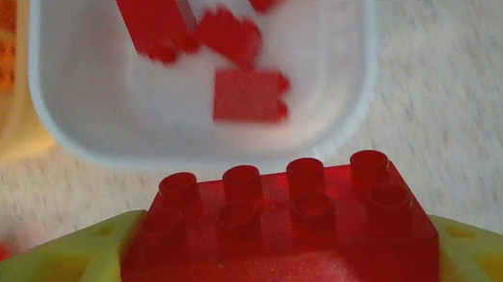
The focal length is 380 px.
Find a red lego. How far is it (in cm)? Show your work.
Location: (310, 241)
Endpoints: (122, 262), (432, 225)
Apparent span = sqrt((432 - 122)^2 + (262 - 225)^2) = 312 px
True span ≈ 5.7 cm
Distance = focal length * true span / apparent span = 380 * 5.7 / 312 = 6.9 cm
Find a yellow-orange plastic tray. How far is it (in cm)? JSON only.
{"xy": [8, 131], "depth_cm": 17.7}
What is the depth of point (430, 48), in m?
0.220
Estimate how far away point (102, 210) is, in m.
0.238
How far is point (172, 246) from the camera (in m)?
0.065
